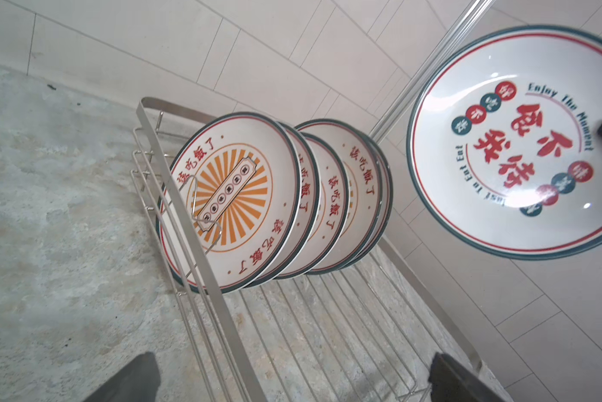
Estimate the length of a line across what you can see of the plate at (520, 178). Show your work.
Actual span ≈ 20.0 cm
Edge pixels: (523, 258), (542, 25)
Span in the image = √((542 - 523)² + (258 - 25)²) = 234 px
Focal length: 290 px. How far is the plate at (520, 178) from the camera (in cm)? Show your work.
Distance = focal length × actual span / span in the image = 290 × 20.0 / 234 = 24.8 cm
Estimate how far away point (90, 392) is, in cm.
21.1
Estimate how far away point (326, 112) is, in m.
0.774
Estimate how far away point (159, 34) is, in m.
0.483
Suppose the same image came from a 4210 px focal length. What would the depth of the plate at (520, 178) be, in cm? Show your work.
Distance = focal length × actual span / span in the image = 4210 × 20.0 / 234 = 359.8 cm
